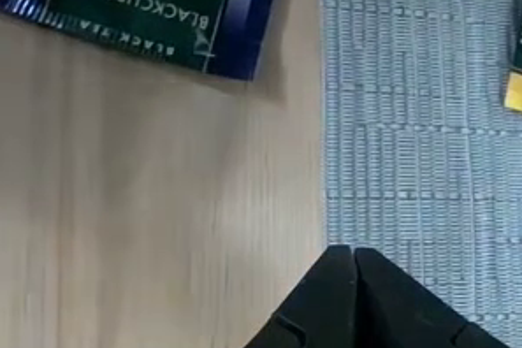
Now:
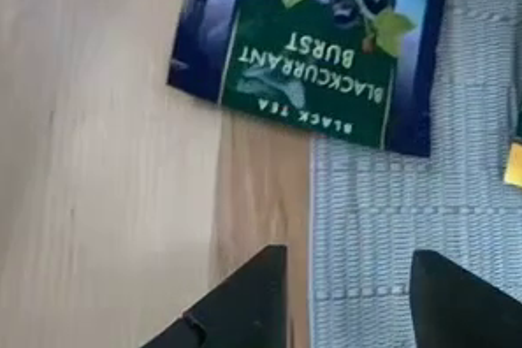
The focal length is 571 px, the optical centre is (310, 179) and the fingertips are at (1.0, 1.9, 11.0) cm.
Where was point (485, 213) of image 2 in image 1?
[487, 134]
